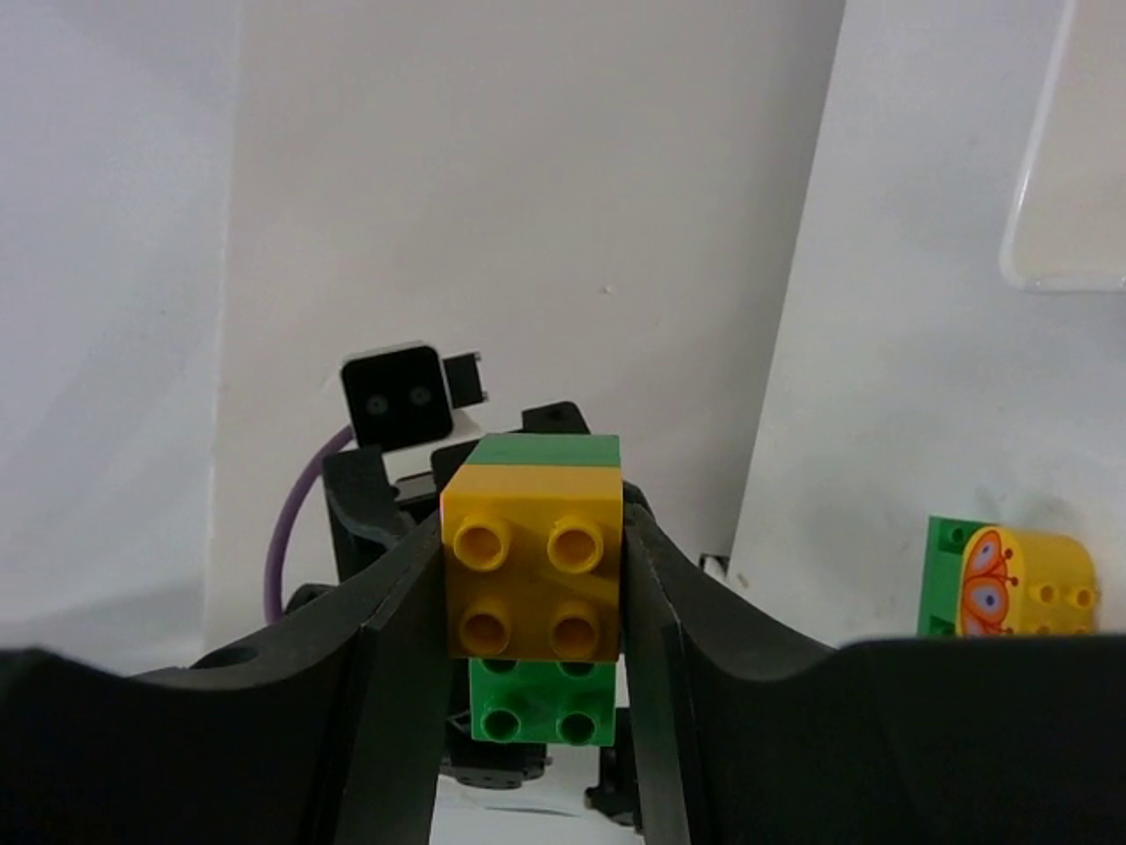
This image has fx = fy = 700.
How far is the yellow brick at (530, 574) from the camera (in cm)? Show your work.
Actual size ≈ 3.5 cm
Edge pixels: (529, 659), (533, 467)
Size in pixels = √((533 - 529)² + (659 - 467)²) = 192 px
Depth = focal length · actual size / size in pixels = 700 · 3.5 / 192 = 12.8 cm
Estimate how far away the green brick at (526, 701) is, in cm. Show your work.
Actual size ≈ 3.1 cm
Edge pixels: (471, 700), (615, 705)
Size in pixels = √((615 - 471)² + (705 - 700)²) = 144 px
Depth = focal length · actual size / size in pixels = 700 · 3.1 / 144 = 15.1 cm
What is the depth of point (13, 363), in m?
0.69
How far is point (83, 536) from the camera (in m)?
0.73
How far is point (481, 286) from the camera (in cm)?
71.0
